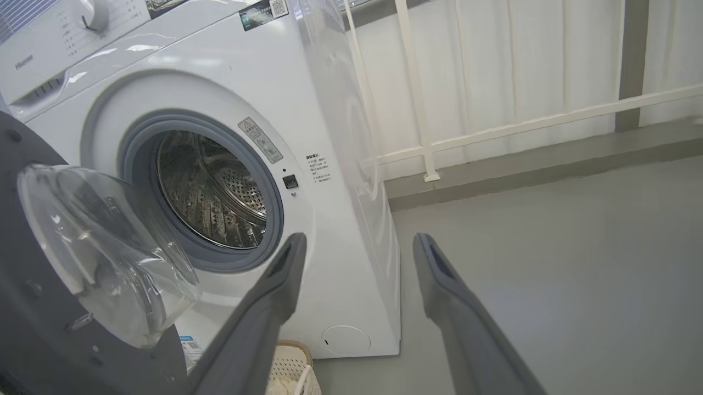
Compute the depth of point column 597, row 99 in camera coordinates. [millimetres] 1015 millimetres
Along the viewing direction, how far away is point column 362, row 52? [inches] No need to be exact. 43 inches
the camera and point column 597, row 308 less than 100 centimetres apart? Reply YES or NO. YES
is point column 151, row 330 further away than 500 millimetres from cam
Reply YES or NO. NO
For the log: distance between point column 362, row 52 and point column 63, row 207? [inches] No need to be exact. 42 inches
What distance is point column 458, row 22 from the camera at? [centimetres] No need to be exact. 98 centimetres
